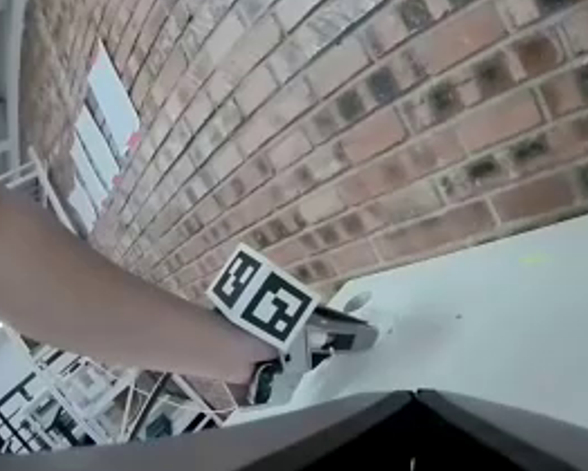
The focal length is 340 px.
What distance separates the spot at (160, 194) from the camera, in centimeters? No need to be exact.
~108 centimeters

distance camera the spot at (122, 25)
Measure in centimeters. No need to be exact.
~84 centimeters

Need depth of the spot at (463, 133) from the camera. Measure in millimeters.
~414 millimeters

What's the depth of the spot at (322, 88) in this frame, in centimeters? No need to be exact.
~53 centimeters

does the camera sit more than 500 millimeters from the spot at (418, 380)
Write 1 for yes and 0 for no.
0

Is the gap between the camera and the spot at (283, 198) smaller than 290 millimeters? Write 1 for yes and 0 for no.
0

